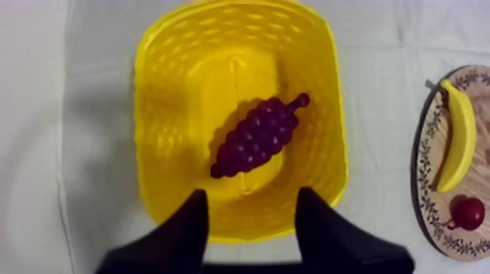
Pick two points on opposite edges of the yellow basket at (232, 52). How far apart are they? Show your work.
True size ≈ 19.1 cm
Edge pixels: (136, 130), (343, 111)
Size in the image = √((343 − 136)² + (130 − 111)²) = 208 px
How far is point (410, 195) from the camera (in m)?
0.350
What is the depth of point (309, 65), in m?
0.295
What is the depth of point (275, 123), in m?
0.298
